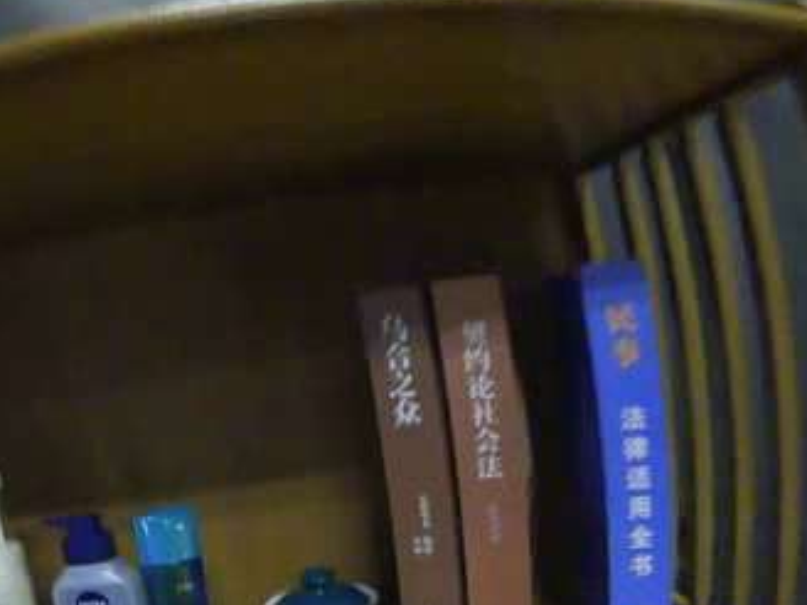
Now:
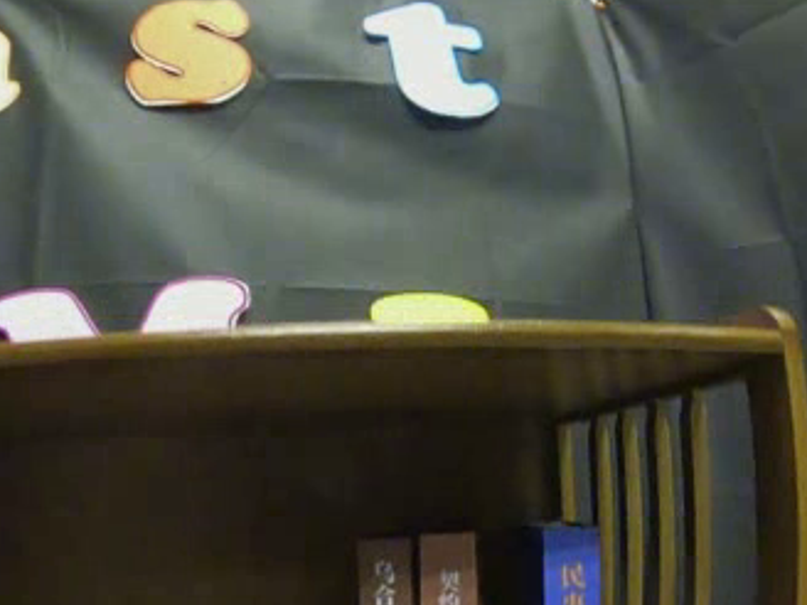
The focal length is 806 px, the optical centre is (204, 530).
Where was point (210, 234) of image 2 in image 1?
hidden
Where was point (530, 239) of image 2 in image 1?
hidden
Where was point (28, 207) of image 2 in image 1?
out of view
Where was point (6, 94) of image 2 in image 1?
out of view
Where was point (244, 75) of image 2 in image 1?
out of view
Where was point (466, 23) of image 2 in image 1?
out of view
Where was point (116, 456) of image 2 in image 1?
[78, 260]
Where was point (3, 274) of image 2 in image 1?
out of view
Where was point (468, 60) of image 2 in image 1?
out of view
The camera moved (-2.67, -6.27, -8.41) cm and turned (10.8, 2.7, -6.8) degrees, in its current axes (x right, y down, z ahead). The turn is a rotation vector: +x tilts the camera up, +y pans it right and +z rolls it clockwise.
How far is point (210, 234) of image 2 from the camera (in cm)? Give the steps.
In image 1: hidden, so can't triangulate
Depth ≈ 106.4 cm
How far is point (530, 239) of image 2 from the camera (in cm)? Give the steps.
In image 1: hidden, so can't triangulate
Depth ≈ 104.6 cm
